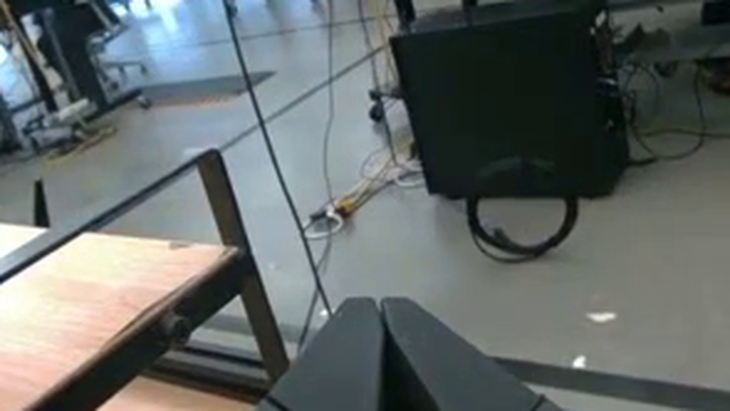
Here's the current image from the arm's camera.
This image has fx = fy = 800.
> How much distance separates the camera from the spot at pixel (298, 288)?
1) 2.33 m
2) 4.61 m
1)
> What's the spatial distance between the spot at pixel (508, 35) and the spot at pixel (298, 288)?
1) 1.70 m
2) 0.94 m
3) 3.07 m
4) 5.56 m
2)
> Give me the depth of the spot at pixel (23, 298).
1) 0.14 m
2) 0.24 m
2)
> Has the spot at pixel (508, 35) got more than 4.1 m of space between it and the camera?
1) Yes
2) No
2)
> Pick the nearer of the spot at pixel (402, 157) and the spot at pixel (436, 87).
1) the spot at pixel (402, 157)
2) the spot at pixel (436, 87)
2)
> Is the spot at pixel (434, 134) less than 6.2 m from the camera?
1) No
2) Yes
2)
